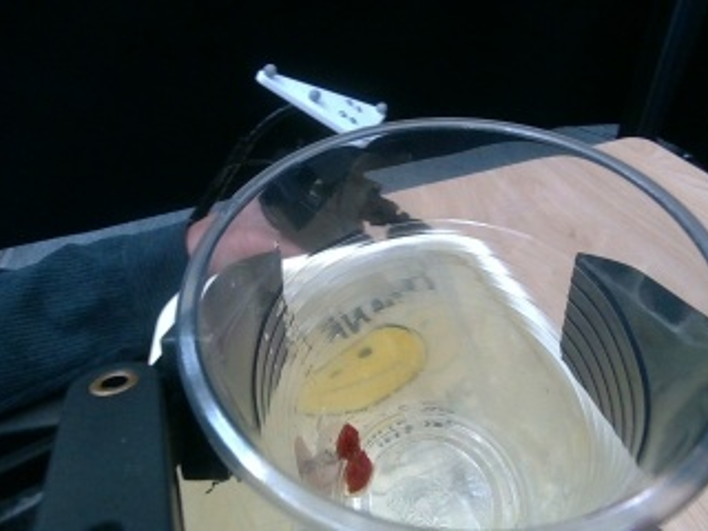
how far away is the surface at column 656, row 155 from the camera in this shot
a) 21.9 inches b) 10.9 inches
a) 21.9 inches
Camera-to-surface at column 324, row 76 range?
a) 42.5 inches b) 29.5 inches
a) 42.5 inches
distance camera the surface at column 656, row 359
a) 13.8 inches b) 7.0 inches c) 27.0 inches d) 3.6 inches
d) 3.6 inches
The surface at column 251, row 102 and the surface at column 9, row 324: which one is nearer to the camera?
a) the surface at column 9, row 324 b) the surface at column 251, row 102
a) the surface at column 9, row 324
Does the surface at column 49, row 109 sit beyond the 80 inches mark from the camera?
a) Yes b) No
b) No
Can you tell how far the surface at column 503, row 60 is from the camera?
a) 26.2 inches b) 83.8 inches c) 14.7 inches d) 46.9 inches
d) 46.9 inches
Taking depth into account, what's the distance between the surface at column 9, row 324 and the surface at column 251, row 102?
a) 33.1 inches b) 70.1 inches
a) 33.1 inches
